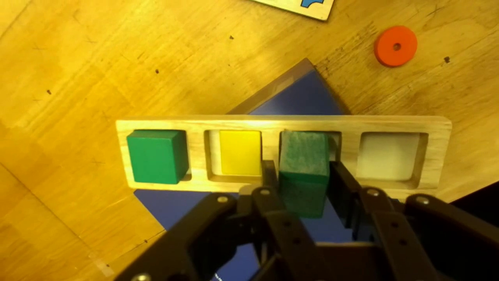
Looking at the image, the orange disc is positioned relative to the wooden pallet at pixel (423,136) in this vertical direction: up.
If the robot picked up the yellow block at pixel (239,141), it would carry it to the wooden pallet by moving it to the right in the frame.
direction to move the green block at pixel (156,145) to reach the yellow block at pixel (239,141), left or right: right
the depth move for the orange disc to reach the green block at pixel (156,145), relative to the camera, is closer
In terms of distance from the viewer, the orange disc is, compared with the wooden pallet, farther.
The orange disc, as compared with the green block at pixel (156,145), is found further to the right in the image.
Vertical direction of the green block at pixel (156,145) from the orange disc in the frame: down
